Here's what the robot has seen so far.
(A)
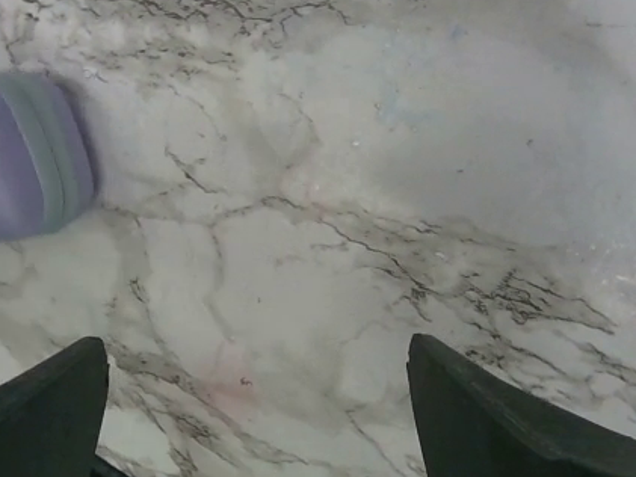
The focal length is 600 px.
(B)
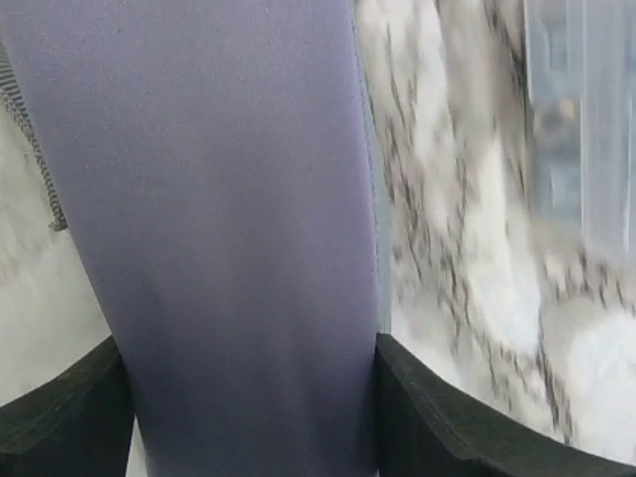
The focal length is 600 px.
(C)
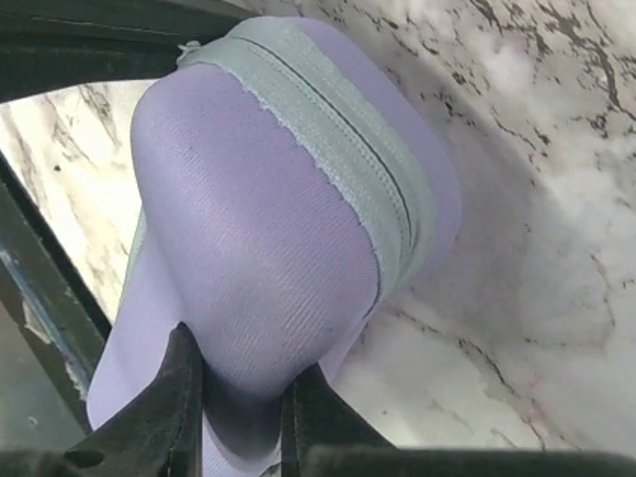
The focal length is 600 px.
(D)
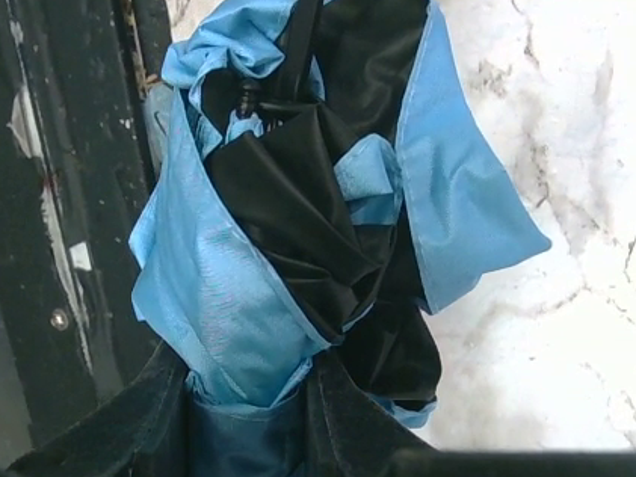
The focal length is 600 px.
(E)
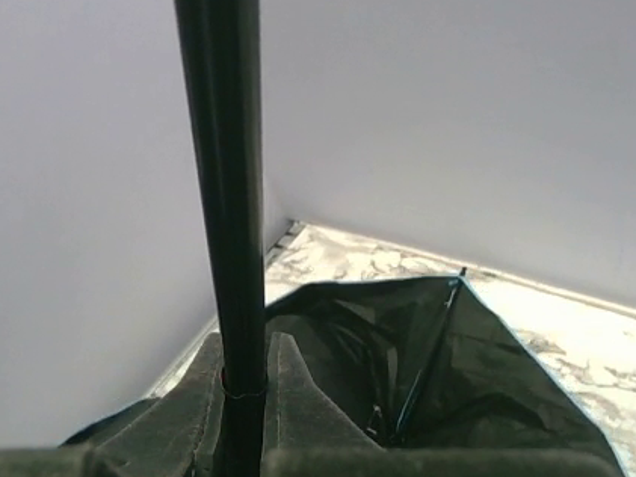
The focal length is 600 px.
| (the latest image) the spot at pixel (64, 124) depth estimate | 0.677 m. |
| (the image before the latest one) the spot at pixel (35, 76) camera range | 0.314 m. |
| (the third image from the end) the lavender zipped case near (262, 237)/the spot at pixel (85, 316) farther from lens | The spot at pixel (85, 316). |
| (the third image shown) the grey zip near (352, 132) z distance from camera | 0.107 m. |
